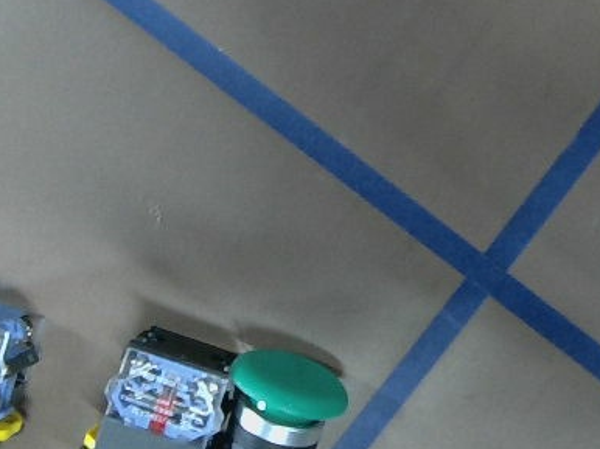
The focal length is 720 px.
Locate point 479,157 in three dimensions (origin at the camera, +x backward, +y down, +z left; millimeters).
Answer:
(-236, -22, -60)

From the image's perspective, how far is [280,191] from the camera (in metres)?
0.242

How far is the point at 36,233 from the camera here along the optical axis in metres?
0.250

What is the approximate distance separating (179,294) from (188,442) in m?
0.050

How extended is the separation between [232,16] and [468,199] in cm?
9.9

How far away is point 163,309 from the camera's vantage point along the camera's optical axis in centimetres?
24.9

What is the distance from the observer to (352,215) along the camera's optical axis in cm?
24.1

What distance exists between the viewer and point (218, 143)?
242mm

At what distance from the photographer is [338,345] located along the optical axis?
0.246 metres

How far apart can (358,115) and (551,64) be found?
0.066m

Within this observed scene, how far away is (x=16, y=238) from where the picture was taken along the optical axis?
25.1 cm

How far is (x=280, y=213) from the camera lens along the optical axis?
24.3cm

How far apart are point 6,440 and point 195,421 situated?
3.10 inches

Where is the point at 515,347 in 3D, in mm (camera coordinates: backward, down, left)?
(-241, 42, -73)

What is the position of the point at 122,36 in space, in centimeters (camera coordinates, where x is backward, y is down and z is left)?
(-24.2, -6.3, 5.9)

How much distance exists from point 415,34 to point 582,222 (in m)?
0.084

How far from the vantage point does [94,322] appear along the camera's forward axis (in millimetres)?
251

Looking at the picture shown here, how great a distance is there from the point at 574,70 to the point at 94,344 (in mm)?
186
